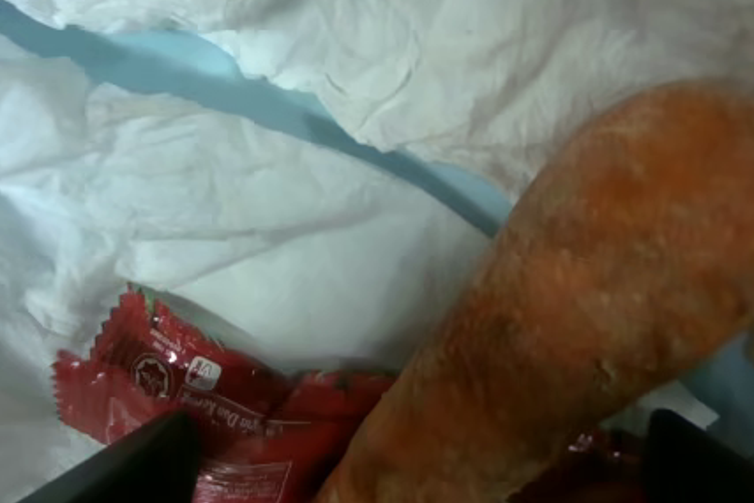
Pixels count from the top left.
Question: If the robot exchanged the positions of the crumpled white tissue @ [214, 182] and the orange carrot @ [618, 306], would the orange carrot @ [618, 306] appear on the right or left of the crumpled white tissue @ [214, 182]?
Answer: Left

Question: To centre the orange carrot @ [618, 306] in the photo, should the camera be panned left or right?
Answer: Right

